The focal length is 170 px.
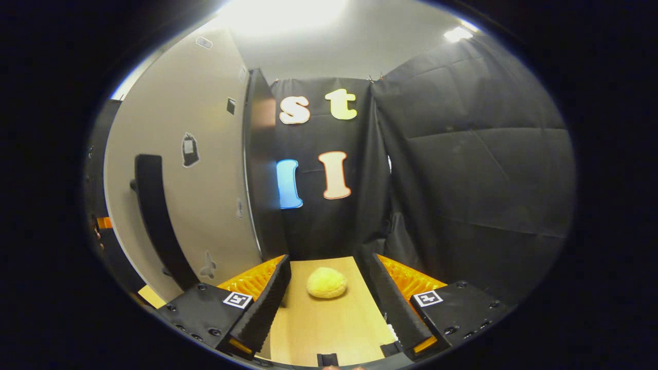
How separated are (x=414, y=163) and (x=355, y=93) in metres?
0.672

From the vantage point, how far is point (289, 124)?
2.780 feet

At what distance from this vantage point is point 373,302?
0.438m

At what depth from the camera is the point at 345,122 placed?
2.975 ft

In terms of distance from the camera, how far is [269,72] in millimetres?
805

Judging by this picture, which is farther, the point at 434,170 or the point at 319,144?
the point at 319,144

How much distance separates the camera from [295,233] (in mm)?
881

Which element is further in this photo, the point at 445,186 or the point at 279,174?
the point at 279,174

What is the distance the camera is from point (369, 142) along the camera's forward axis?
914 millimetres

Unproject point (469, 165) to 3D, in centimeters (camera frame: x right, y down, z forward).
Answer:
(45.8, -8.6, 39.0)

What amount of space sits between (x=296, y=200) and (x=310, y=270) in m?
0.417

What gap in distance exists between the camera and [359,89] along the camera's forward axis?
910mm

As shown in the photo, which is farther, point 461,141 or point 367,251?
point 367,251

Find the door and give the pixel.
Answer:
[205, 180]

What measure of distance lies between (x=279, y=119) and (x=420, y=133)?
0.736 metres

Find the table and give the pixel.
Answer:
[329, 329]

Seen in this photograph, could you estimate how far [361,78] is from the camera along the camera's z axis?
0.927 m

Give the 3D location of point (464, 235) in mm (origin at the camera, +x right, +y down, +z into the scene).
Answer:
(460, 180, 401)

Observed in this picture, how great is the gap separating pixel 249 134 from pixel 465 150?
2.162ft
